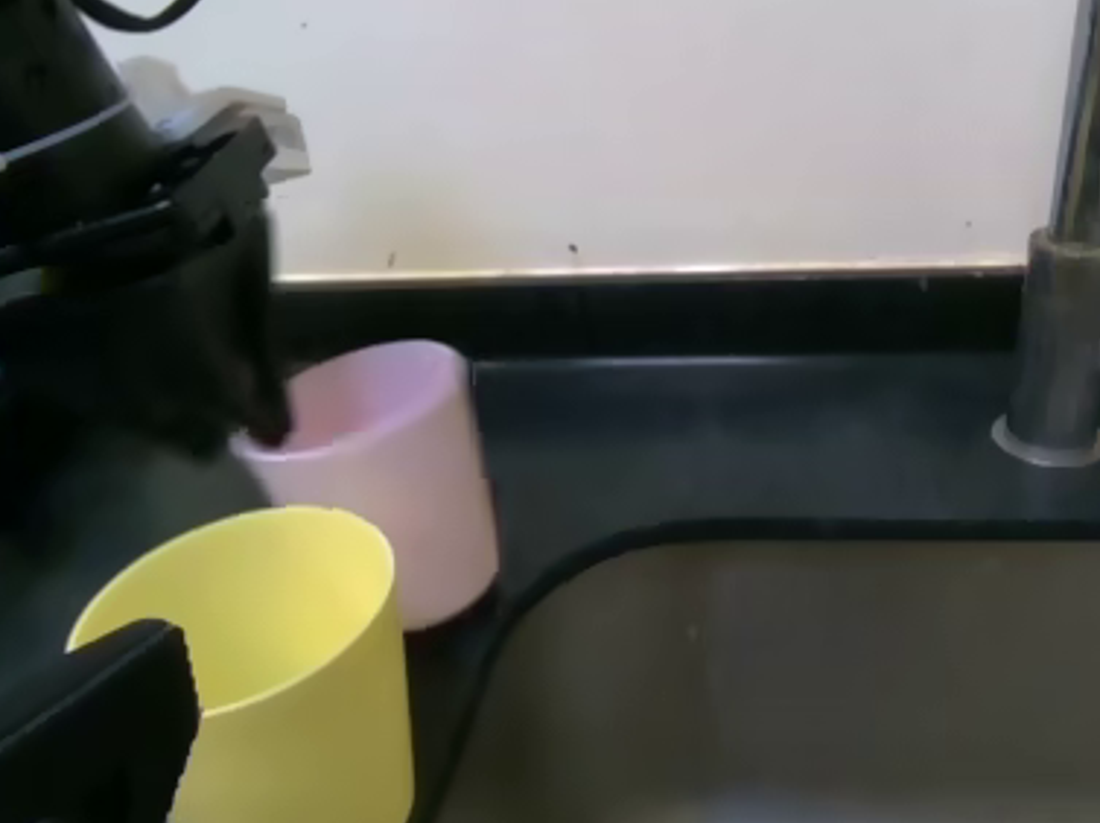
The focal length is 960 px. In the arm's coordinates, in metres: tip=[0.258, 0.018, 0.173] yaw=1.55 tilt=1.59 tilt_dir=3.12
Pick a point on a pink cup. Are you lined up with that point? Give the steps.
Pink cup: pixel (383, 468)
Where the gripper would land, going straight down: below the image
Offset right in the image ≈ -0.099 m
Offset up in the image ≈ 0.180 m
Image right, in the arm's axes = (cos(yaw), sin(yaw)) = (cos(1.55), sin(1.55)) = (0.021, 1.000)
Image up, in the arm's axes = (-sin(yaw), cos(yaw)) = (-1.000, 0.021)
Move = offset right * image right + offset up * image up = -0.099 * (0.021, 1.000) + 0.180 * (-1.000, 0.021) = (-0.182, -0.095) m
New position = tip + move = (0.258, 0.018) + (-0.182, -0.095) = (0.076, -0.077) m
Length of the move = sqrt((-0.182)^2 + (-0.095)^2) = 0.205 m
Lined up (within 0.02 m)? 0.205 >= 0.02, so no
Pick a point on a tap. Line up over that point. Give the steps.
Tap: pixel (1083, 205)
Where the gripper would land, going straight down: below the image
Offset right in the image ≈ 0.165 m
Offset up in the image ≈ 0.315 m
Image right, in the arm's axes = (cos(yaw), sin(yaw)) = (cos(1.55), sin(1.55)) = (0.021, 1.000)
Image up, in the arm's axes = (-sin(yaw), cos(yaw)) = (-1.000, 0.021)
Move = offset right * image right + offset up * image up = 0.165 * (0.021, 1.000) + 0.315 * (-1.000, 0.021) = (-0.312, 0.172) m
New position = tip + move = (0.258, 0.018) + (-0.312, 0.172) = (-0.054, 0.190) m
Length of the move = sqrt((-0.312)^2 + 0.172^2) = 0.356 m
Lined up to begin with (within 0.02 m)? 0.356 >= 0.02, so no
